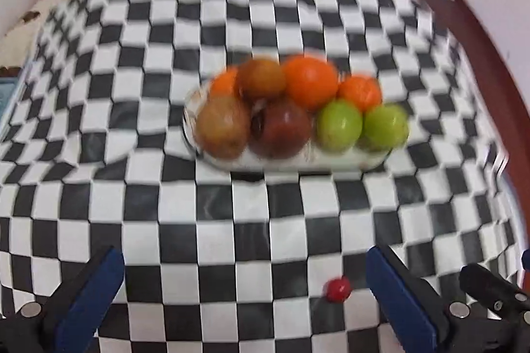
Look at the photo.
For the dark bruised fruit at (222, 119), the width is 5.4 centimeters.
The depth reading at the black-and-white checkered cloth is 25.7 centimeters.
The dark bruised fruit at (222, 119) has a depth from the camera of 29.1 centimeters.
